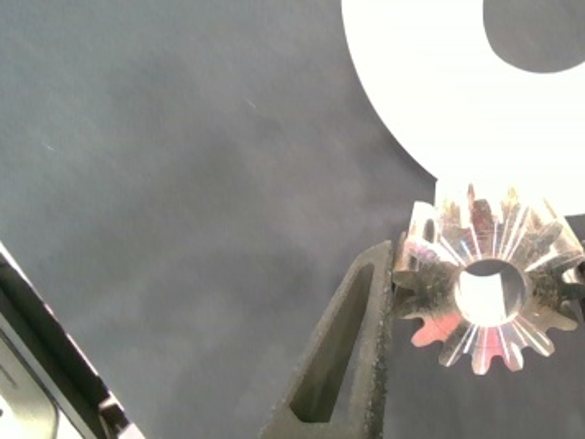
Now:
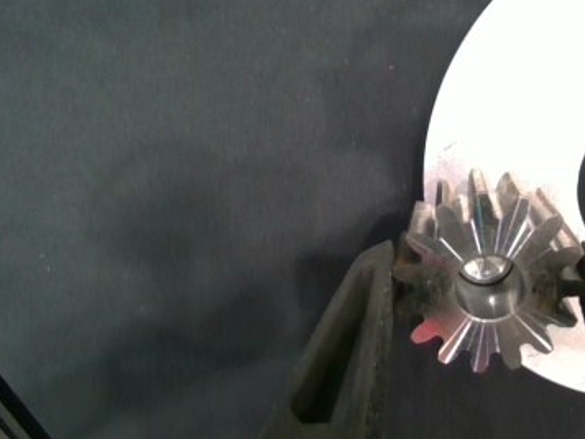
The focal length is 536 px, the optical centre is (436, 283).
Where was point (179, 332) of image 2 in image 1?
[159, 193]
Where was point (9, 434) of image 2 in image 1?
[23, 365]
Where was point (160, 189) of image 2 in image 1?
[136, 60]
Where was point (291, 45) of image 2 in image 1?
out of view
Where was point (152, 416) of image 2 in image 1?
[138, 280]
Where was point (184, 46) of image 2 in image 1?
out of view
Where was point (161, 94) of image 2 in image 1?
out of view
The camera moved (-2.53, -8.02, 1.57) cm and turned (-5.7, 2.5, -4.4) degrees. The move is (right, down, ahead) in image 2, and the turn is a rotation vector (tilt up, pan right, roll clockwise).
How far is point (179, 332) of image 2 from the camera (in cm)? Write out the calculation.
Match in image 1: (159, 193)
Lens distortion: small
Corrected for the turn = (159, 193) rotated by (5.7, -2.5, 4.4) degrees = (132, 111)
Parallax in y = 111 − 332 = -221 px
Pixels from centre = 111 − 283 = -172 px
Depth = (focal length × move down − pixels from centre × move ahead) ÷ parallax = (536 × (-8.02) − (-172) × 1.57) ÷ (-221) = (-4298.72 − (-270.04)) ÷ (-221) = -4028.68 ÷ (-221) = 18.2 cm
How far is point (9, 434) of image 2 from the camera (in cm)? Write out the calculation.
Match in image 1: (23, 365)
Lens distortion: small
Corrected for the turn = (23, 365) rotated by (5.7, -2.5, 4.4) degrees = (-16, 279)
Parallax in y = 279 − 434 = -155 px
Pixels from centre = 279 − 283 = -4 px
Depth = (focal length × move down − pixels from centre × move ahead) ÷ parallax = (536 × (-8.02) − (-4) × 1.57) ÷ (-155) = (-4298.72 − (-6.28)) ÷ (-155) = -4292.44 ÷ (-155) = 27.7 cm
